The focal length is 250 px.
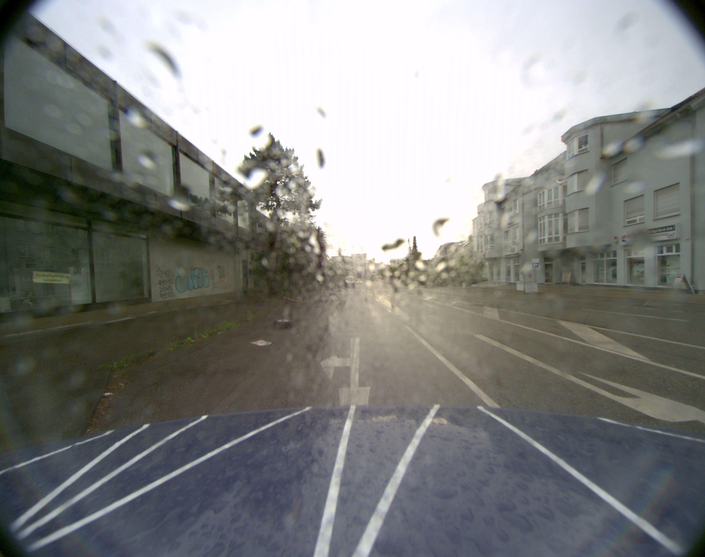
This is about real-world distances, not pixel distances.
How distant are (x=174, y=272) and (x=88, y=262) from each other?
3640mm

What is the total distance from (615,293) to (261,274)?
24684 millimetres

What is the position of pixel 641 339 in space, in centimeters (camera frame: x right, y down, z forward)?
(682, 138, 588)

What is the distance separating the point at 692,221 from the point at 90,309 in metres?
26.1

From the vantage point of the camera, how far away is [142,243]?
9640mm

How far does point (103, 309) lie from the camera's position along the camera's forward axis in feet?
26.7

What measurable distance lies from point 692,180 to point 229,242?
24586 millimetres

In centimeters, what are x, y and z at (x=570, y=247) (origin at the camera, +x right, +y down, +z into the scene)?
(1698, -263, 1939)

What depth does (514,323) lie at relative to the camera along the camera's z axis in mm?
8139

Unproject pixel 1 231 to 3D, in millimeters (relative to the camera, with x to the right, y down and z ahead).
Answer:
(-8294, -1177, 5824)

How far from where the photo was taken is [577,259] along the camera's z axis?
21223mm

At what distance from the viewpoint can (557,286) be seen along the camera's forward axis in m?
21.4

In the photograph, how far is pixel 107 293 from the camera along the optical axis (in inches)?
391

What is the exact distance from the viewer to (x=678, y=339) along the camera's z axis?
222 inches

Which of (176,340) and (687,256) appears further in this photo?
(687,256)

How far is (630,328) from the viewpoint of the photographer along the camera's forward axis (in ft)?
22.6

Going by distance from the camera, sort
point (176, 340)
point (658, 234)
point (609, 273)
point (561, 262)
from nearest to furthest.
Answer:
point (176, 340), point (658, 234), point (609, 273), point (561, 262)

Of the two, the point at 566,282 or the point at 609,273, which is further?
the point at 566,282

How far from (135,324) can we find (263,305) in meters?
6.98

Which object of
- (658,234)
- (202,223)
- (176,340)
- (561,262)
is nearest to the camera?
(176,340)

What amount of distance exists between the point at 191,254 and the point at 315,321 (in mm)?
7799

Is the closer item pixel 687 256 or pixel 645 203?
pixel 687 256

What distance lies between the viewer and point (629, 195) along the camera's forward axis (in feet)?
52.8
